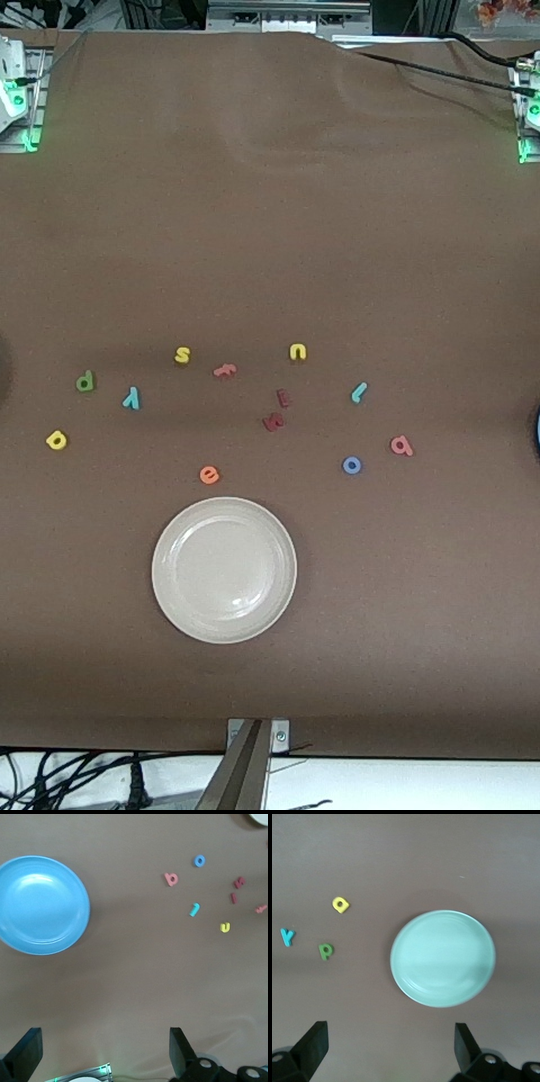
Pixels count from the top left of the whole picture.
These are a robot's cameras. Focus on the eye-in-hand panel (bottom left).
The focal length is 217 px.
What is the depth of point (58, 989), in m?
0.526
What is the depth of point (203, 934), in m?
0.576
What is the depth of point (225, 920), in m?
0.578
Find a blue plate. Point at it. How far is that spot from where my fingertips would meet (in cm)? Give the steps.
Where the fingertips would meet: pixel (106, 1032), depth ≈ 16.4 cm
Blue plate: pixel (37, 904), depth ≈ 44.6 cm
Ahead = object depth - fingertip depth = 44.6 - 16.4 = 28.2 cm
Right of the fingertips ≈ -16.1 cm
Down from the fingertips ≈ -15.7 cm
Total distance = sqrt(ahead^2 + right^2 + down^2) = sqrt(28.2^2 + (-16.1)^2 + (-15.7)^2) = 36.1 cm
